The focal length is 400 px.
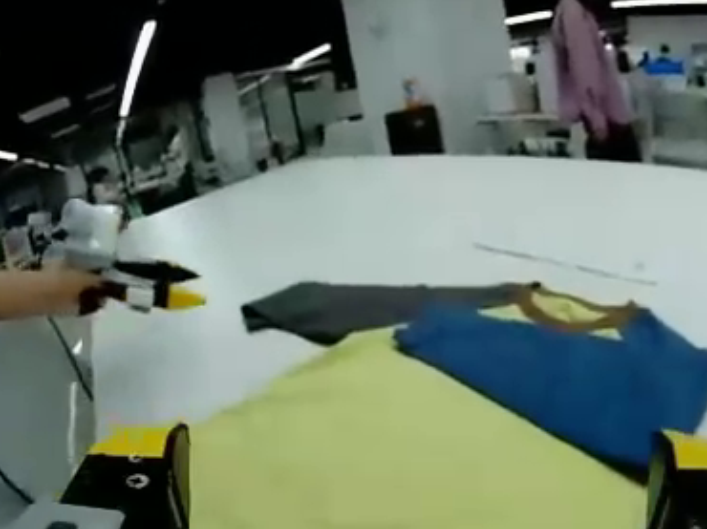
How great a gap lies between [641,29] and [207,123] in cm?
648.0

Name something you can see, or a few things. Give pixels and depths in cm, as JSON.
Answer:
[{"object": "blue sleeve", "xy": [570, 367], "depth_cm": 29.0}, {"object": "white pillar", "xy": [427, 42], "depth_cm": 272.0}, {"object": "thin pale strip", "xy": [560, 266], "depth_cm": 45.9}]

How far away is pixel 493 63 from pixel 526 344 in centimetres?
341.0

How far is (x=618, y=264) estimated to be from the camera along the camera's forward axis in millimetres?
418

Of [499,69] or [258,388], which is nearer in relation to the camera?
[258,388]

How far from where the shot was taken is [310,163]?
79.45 inches

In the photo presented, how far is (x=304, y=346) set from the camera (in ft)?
1.448

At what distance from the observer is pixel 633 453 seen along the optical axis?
0.630ft

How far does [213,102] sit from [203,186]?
46.32 inches

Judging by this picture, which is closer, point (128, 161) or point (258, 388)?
point (258, 388)

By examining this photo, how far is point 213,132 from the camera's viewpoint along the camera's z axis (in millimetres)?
5184

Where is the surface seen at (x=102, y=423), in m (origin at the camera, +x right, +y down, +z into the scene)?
(-0.290, 0.179, 0.370)

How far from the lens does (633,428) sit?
0.687ft

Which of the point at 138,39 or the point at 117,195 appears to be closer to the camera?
the point at 138,39

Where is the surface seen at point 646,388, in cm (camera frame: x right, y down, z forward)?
(21.4, 9.7, 23.5)

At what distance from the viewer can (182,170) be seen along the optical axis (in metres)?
5.125

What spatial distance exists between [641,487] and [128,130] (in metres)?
5.985

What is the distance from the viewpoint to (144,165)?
16.099ft
